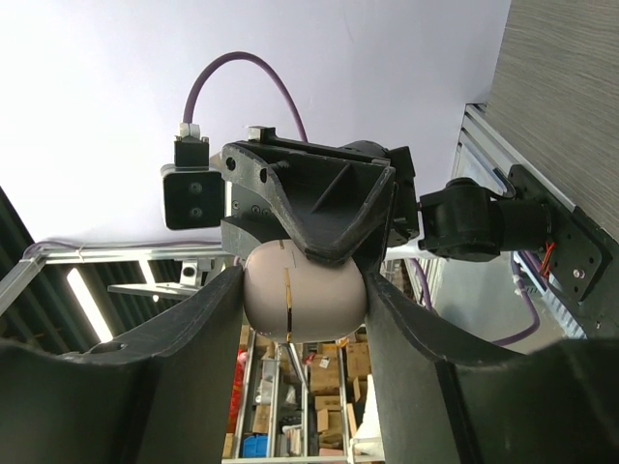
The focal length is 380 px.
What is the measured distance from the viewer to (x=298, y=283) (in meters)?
0.129

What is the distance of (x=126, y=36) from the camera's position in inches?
23.36

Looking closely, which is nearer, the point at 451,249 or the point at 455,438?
the point at 455,438

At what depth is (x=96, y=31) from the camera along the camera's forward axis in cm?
58.9

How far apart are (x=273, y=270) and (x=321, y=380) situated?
3804mm

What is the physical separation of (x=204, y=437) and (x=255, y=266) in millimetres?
59

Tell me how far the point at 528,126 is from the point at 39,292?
9.300ft

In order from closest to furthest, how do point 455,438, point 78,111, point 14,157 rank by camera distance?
point 455,438, point 78,111, point 14,157

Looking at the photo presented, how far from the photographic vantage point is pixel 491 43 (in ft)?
1.988

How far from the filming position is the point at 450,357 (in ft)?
0.210

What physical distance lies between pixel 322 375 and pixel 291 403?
1.294 ft

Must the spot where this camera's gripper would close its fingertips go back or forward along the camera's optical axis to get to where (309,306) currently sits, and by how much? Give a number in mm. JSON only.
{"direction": "back", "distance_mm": 23}

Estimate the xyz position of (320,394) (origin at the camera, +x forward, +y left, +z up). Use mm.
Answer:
(3633, -93, -1573)

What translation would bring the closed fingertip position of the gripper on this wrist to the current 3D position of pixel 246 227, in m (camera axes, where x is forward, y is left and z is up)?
(0.078, 0.036, 0.020)

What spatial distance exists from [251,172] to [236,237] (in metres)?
0.046

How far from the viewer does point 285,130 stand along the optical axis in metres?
0.694

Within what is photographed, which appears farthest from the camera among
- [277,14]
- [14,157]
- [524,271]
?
[14,157]

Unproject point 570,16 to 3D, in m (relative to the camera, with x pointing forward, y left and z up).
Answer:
(0.401, -0.277, 0.230)

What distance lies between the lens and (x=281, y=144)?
0.232 metres

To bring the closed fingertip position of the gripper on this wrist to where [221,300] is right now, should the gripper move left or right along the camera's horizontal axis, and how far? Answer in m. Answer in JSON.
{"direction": "left", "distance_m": 0.023}

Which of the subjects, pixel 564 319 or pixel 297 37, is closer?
pixel 564 319

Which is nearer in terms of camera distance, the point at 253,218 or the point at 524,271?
the point at 253,218

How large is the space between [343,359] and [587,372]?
13.112ft

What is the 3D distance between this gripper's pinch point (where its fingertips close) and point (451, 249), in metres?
0.316

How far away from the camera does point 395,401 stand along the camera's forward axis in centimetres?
9.1

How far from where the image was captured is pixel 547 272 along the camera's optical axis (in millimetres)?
445

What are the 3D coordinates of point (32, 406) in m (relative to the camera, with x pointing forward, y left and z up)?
(0.041, 0.030, -0.019)
